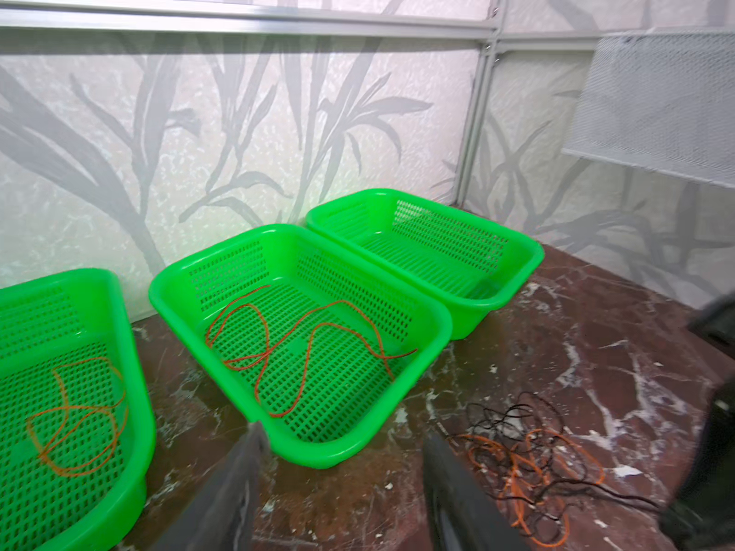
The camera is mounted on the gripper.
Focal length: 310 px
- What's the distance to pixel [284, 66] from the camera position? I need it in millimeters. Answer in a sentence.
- The distance between the camera and pixel [284, 66] comes out to 504 millimetres.
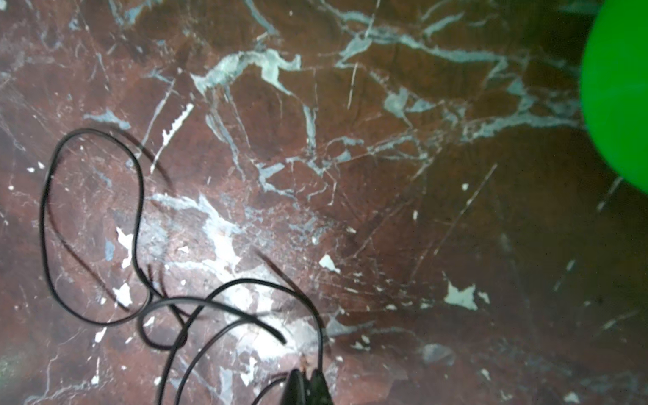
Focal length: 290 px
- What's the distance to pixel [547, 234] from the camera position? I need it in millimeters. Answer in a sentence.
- The distance between the camera and pixel [547, 234] comes out to 104 millimetres.
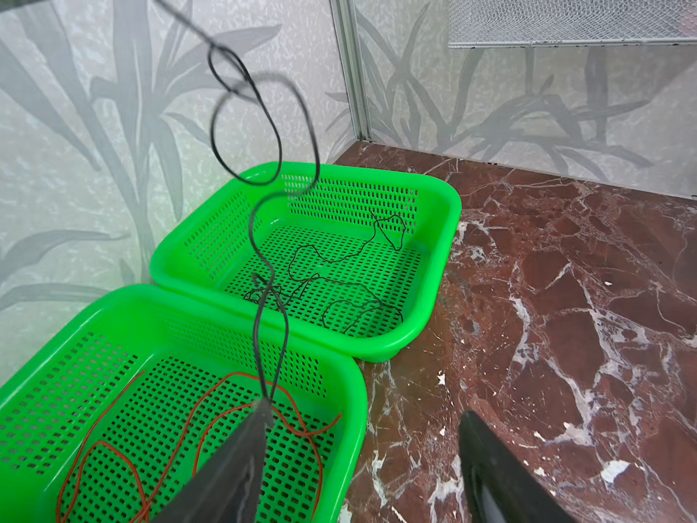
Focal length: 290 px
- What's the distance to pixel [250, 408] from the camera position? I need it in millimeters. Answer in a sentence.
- The distance between the camera and pixel [250, 408] comes out to 348 millimetres.
